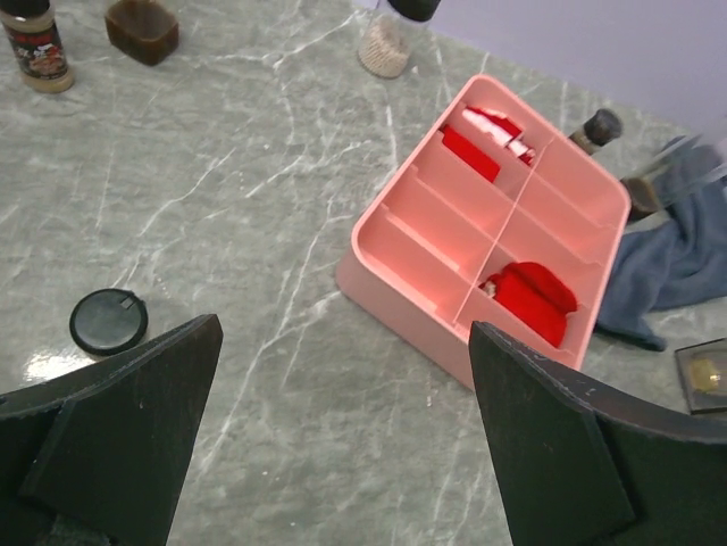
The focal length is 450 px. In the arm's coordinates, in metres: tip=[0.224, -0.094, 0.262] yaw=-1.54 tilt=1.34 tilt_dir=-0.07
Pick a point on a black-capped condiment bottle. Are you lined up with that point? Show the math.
Black-capped condiment bottle: pixel (28, 19)
Going straight down, the gripper lands at: (234, 417)
Error right in the picture: about -0.203 m
Error up in the picture: about 0.273 m
Picture right, in the arm's axes = (cos(yaw), sin(yaw)) = (cos(-1.54), sin(-1.54)) = (0.031, -1.000)
Picture up, in the arm's axes = (-sin(yaw), cos(yaw)) = (1.000, 0.031)
Move = error right * picture right + error up * picture up = -0.203 * (0.031, -1.000) + 0.273 * (1.000, 0.031) = (0.267, 0.211) m
Goal = tip + move = (0.224, -0.094) + (0.267, 0.211) = (0.491, 0.117) m
Length of the move = sqrt(0.267^2 + 0.211^2) = 0.340 m
Lined up (within 0.02 m)? 0.340 >= 0.02, so no
